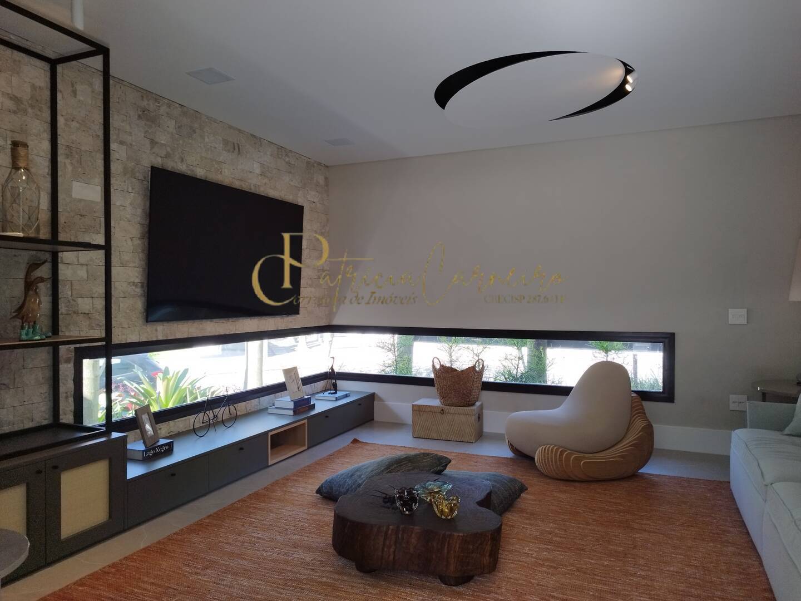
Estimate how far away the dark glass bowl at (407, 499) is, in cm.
271.1
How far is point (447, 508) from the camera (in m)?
2.603
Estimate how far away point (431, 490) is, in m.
2.838
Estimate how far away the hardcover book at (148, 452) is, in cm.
366.2
